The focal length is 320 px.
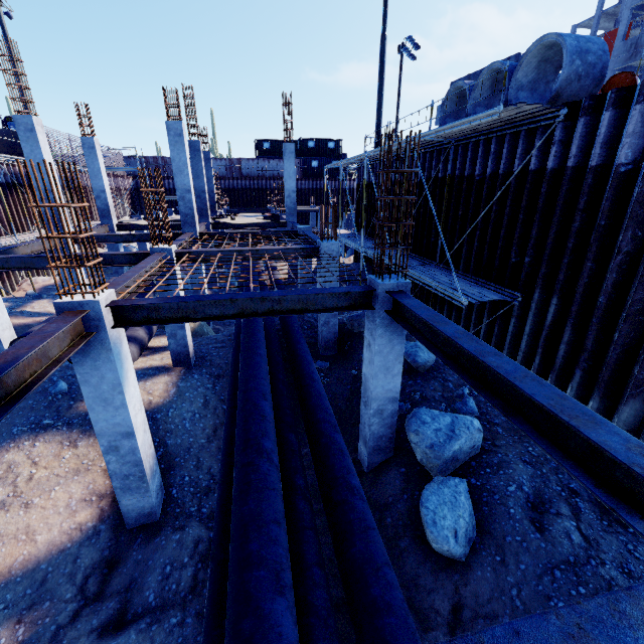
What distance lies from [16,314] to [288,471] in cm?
1513

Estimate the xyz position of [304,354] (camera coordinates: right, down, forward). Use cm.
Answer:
(-50, 93, 917)

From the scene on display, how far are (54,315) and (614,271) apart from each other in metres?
14.2

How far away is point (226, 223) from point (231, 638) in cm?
1877

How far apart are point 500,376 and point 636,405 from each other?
4.74 m

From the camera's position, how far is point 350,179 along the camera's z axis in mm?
42625

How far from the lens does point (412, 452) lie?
6.97 meters

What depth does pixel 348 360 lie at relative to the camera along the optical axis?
11.1 metres

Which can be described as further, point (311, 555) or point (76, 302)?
point (76, 302)

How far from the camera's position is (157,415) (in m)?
8.56

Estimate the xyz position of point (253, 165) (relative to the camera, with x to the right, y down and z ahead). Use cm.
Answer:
(-896, -2033, 4184)

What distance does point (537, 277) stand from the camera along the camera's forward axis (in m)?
7.80

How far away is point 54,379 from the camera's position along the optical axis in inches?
368

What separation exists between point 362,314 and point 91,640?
31.9ft

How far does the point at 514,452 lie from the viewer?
21.2 ft

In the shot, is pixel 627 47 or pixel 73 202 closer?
pixel 73 202

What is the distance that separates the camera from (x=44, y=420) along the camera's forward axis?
8.05m

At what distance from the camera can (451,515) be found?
518cm

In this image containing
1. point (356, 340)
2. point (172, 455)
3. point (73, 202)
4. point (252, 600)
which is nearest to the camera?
point (252, 600)

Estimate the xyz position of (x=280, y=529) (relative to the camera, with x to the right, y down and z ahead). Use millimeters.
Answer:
(-499, 2485, 3852)

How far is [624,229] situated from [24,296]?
78.3 feet

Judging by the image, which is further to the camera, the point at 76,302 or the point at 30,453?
the point at 30,453

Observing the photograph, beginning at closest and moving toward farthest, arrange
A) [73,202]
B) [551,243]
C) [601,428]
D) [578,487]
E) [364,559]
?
[601,428] → [364,559] → [73,202] → [578,487] → [551,243]
